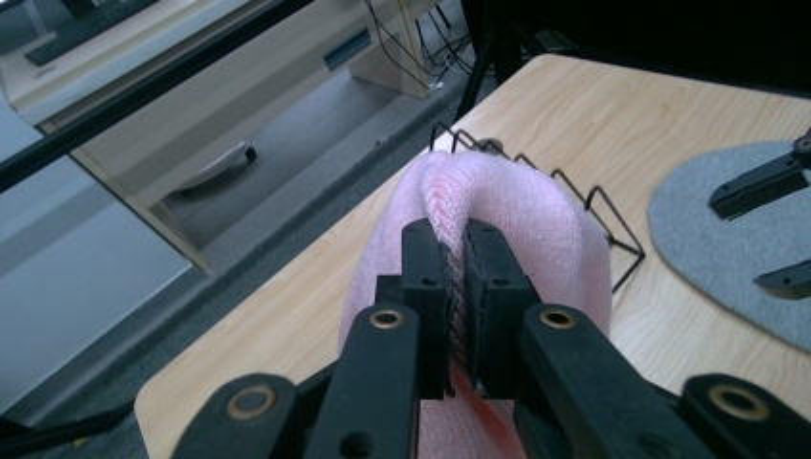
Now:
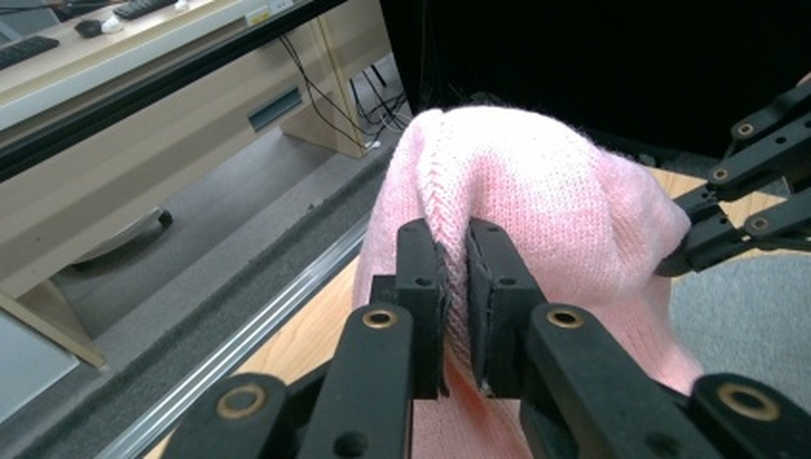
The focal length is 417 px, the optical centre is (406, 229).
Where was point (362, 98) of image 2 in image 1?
[427, 41]
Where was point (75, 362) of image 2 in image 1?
[190, 264]
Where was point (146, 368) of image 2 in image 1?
[242, 273]
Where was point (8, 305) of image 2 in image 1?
[143, 213]
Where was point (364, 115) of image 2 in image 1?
[429, 57]
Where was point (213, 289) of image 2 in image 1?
[293, 212]
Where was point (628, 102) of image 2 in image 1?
[696, 32]
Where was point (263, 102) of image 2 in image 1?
[336, 42]
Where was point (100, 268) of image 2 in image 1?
[200, 194]
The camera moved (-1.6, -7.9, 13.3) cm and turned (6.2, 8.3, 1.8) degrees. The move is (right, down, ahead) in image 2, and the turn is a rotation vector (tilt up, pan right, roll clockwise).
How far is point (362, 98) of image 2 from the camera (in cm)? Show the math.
Match in image 1: (427, 41)
Lens distortion: small
Without the rotation = (427, 41) rotated by (-6.2, -8.3, -1.8) degrees = (362, 93)
Shift in y = 93 - 98 = -5 px, too small to triangulate
Depth ≈ 207.6 cm
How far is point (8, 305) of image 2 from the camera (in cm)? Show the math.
Match in image 1: (143, 213)
Lens distortion: small
Without the rotation = (143, 213) rotated by (-6.2, -8.3, -1.8) degrees = (49, 269)
Shift in x = 49 - 8 = 41 px
Pixels from centre = 49 - 406 = -357 px
Depth = (focal length × move right - pixels from centre × move ahead) / shift = (417 × (-1.6) - (-357) × 13.3) / 41 = (-667.2 - (-4748.1)) / 41 = 4080.9 / 41 = 99.5 cm
